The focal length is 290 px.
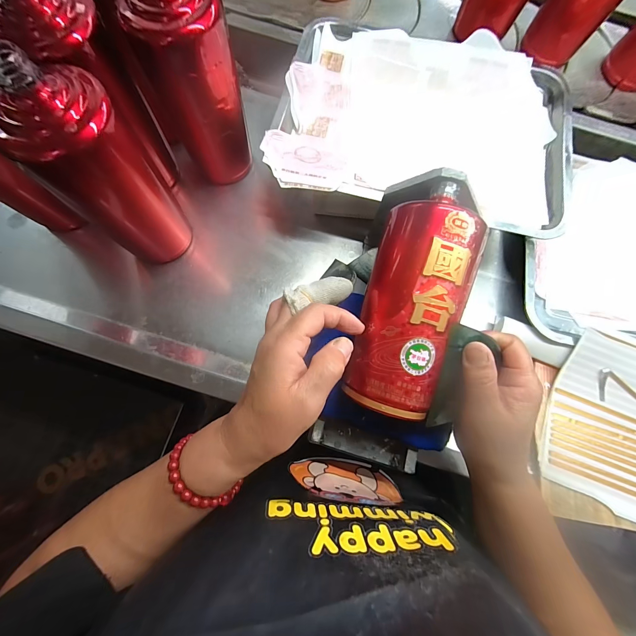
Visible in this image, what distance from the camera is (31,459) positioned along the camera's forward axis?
642 millimetres

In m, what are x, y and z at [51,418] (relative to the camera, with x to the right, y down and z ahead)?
(-0.601, 0.228, 0.651)

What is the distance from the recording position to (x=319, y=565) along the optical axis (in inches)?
6.90

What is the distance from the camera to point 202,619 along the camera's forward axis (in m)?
0.148

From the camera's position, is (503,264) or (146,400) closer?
(503,264)

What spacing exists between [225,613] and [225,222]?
1.167 ft

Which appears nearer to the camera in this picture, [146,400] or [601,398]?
[601,398]

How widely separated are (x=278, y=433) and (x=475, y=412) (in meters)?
0.153

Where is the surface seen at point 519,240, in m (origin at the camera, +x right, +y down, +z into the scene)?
(0.251, -0.096, 0.359)

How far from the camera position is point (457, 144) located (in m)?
0.370

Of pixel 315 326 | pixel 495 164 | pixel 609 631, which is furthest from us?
pixel 495 164

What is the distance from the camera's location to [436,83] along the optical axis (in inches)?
15.08

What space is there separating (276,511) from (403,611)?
0.099 m

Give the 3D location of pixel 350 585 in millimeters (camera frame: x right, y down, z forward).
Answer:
(19, 152, 163)

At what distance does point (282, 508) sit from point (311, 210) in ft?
1.084

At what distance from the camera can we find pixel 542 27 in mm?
403

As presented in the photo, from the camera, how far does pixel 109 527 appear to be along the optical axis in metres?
0.212

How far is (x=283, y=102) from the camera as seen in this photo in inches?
13.27

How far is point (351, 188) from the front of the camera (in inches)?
12.31

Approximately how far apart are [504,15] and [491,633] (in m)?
0.644

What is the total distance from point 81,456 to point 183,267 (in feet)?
1.886

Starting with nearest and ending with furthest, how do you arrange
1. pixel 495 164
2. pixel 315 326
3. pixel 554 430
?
1. pixel 315 326
2. pixel 554 430
3. pixel 495 164

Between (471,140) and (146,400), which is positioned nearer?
(471,140)
